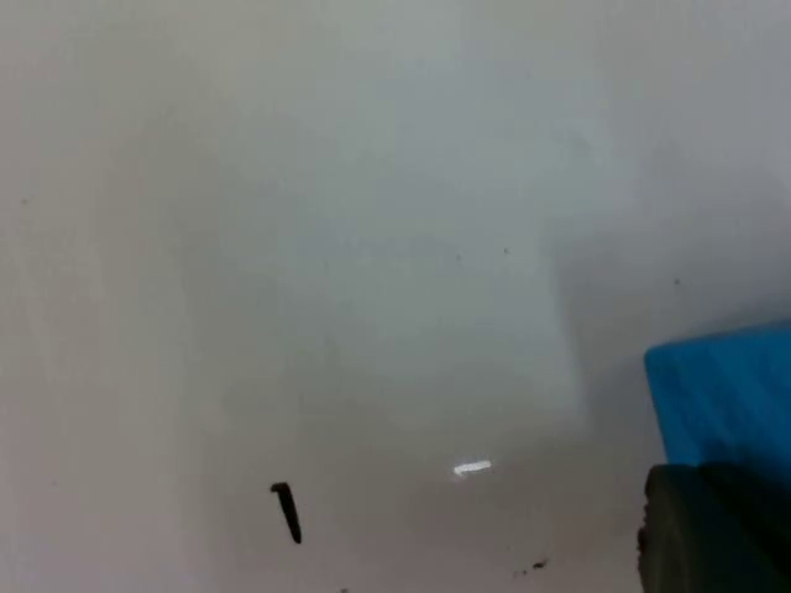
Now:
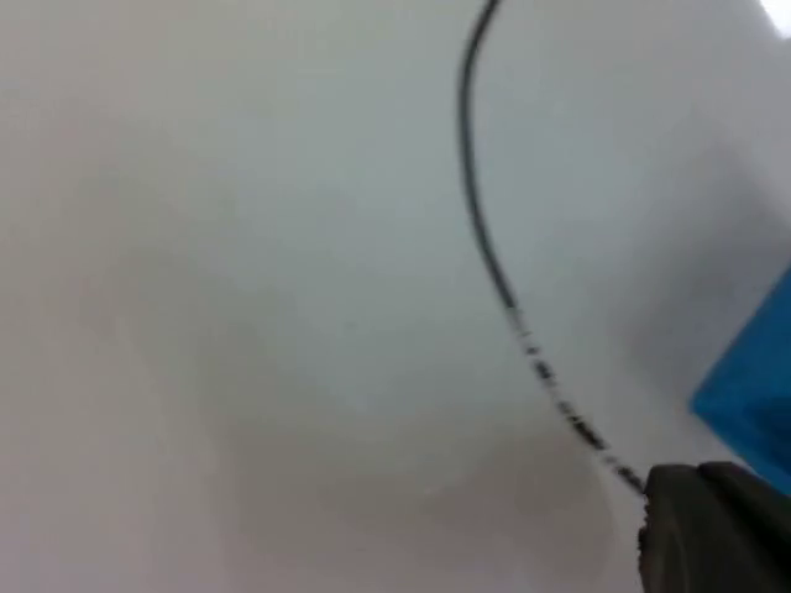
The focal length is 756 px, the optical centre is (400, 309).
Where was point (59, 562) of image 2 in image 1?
[384, 482]
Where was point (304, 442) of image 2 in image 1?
[607, 395]
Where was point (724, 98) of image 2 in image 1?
out of view
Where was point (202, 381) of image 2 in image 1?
[516, 323]
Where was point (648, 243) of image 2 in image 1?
out of view
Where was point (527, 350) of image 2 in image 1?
out of view
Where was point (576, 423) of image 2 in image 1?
out of view
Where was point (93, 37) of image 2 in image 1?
out of view
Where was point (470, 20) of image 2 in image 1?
out of view
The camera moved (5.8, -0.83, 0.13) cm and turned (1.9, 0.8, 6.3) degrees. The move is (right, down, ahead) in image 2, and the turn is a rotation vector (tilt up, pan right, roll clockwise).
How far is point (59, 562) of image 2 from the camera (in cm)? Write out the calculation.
Match in image 1: (384, 482)
Lens distortion: small
Without the rotation = (384, 482) rotated by (-1.9, -0.8, -6.3) degrees = (394, 510)
Parallax in x = 394 - 59 = 335 px
Pixels from centre = 394 - 400 = -6 px
Depth = (focal length * move right - pixels from centre * move ahead) / parallax = (756 * 5.8 - (-6) * 0.13) / 335 = (4384.8 - (-0.78)) / 335 = 4385.58 / 335 = 13.1 cm
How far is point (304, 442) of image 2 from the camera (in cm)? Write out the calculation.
Match in image 1: (607, 395)
Lens distortion: small
Without the rotation = (607, 395) rotated by (-1.9, -0.8, -6.3) degrees = (606, 397)
Parallax in x = 606 - 304 = 302 px
Pixels from centre = 606 - 400 = 206 px
Depth = (focal length * move right - pixels from centre * move ahead) / parallax = (756 * 5.8 - 206 * 0.13) / 302 = (4384.8 - 26.78) / 302 = 4358.02 / 302 = 14.4 cm
